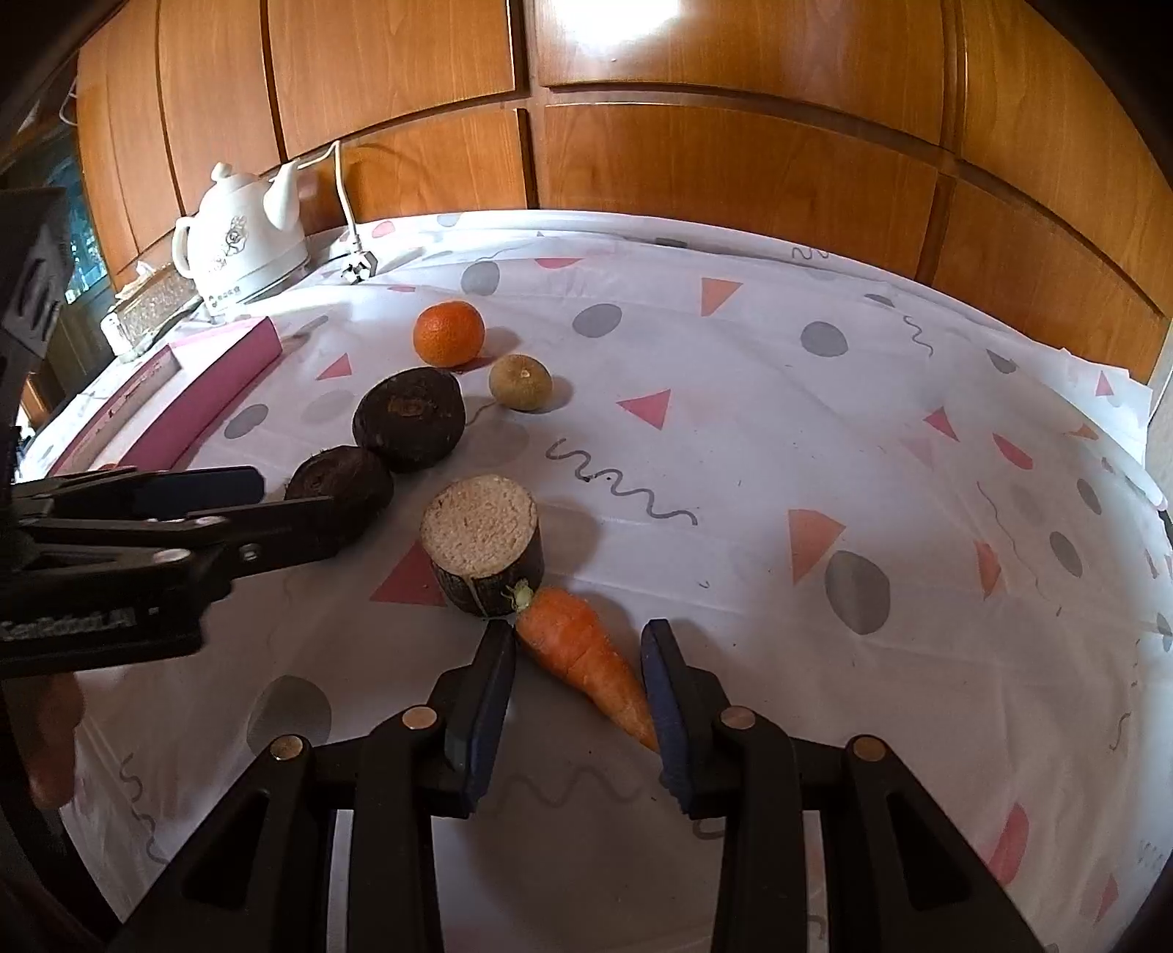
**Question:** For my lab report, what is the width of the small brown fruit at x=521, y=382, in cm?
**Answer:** Roughly 2.9 centimeters

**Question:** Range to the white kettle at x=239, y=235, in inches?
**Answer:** Roughly 12.5 inches

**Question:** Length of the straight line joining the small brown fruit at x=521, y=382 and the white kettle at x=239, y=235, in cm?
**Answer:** Roughly 43.8 centimeters

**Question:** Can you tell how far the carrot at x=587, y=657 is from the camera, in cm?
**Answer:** Roughly 11.2 centimeters

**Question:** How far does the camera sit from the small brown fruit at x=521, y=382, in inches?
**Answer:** Roughly 7.5 inches

